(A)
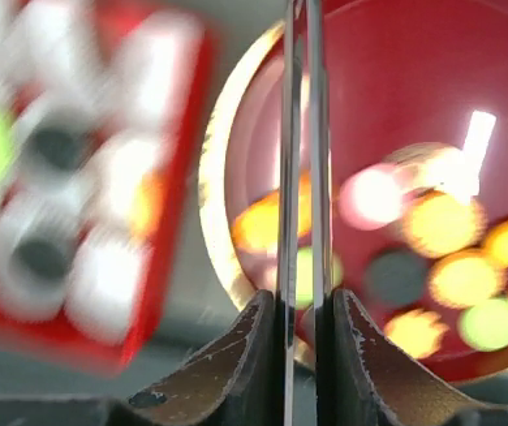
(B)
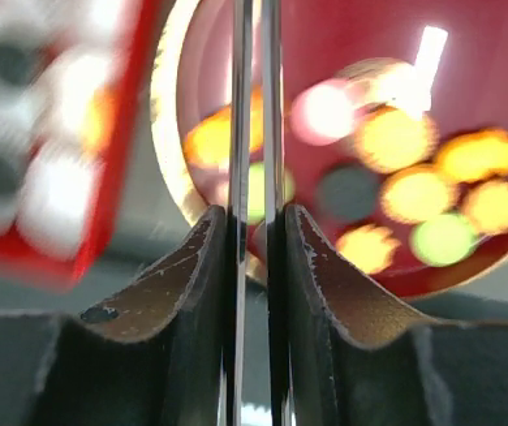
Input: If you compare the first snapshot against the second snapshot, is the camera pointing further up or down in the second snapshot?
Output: down
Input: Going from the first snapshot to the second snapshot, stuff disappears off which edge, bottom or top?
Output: top
